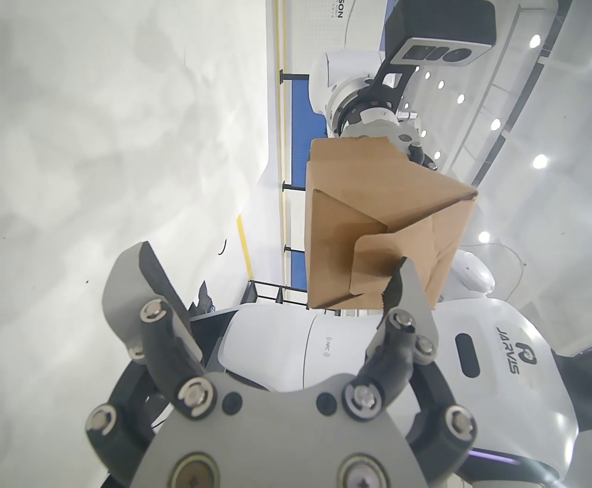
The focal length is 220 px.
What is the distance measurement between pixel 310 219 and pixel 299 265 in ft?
15.050

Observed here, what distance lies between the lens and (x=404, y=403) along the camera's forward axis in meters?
0.330

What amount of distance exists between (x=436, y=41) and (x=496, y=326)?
404 mm

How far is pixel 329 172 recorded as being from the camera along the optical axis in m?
0.127

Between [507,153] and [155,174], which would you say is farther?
[507,153]

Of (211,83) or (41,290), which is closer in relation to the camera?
(41,290)

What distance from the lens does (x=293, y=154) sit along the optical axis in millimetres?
3294

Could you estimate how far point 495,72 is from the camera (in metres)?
3.535

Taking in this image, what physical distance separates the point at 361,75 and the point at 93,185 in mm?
297

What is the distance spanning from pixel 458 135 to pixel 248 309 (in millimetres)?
5953

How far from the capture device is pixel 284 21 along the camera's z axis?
2206 mm

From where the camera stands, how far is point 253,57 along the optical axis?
0.432m

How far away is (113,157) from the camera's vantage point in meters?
0.187

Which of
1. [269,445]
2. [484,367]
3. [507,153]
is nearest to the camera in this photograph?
[269,445]

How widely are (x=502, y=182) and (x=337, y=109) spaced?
5.107 metres

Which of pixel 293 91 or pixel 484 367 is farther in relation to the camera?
pixel 293 91

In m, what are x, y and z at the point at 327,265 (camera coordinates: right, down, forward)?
(0.026, 0.010, 0.130)

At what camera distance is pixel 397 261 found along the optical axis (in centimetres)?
11.9

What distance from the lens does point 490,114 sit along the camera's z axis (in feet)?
12.242

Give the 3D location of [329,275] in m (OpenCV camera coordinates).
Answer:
(0.028, 0.017, 0.134)

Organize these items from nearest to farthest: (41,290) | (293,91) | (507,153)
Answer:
(41,290), (293,91), (507,153)

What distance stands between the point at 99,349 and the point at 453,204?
11.76 inches

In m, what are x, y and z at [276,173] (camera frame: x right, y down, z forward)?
(-0.085, -1.048, 3.132)
